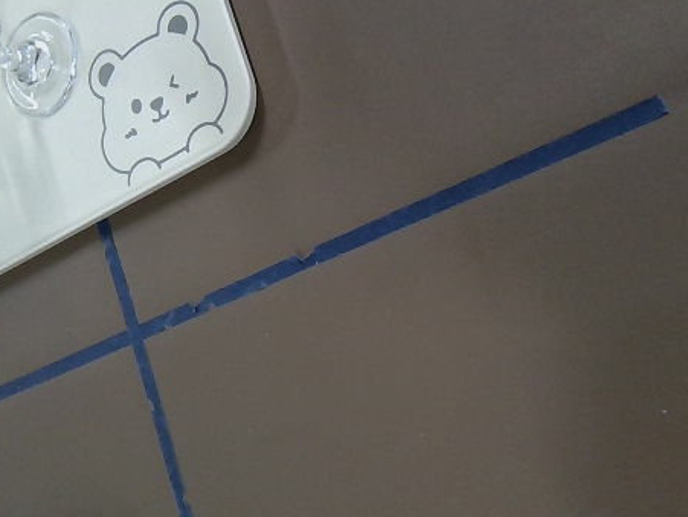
Of pixel (589, 375) and pixel (51, 455), the camera is farther from pixel (51, 455).
Pixel (365, 322) lies at roughly thirty-seven centimetres from the camera.
The range from the camera to pixel (84, 314) is forty-seven centimetres.
Pixel (145, 60) appears at a camera distance of forty-four centimetres.
Between pixel (510, 307) and pixel (202, 179), the one that lies farther from the camera is pixel (202, 179).
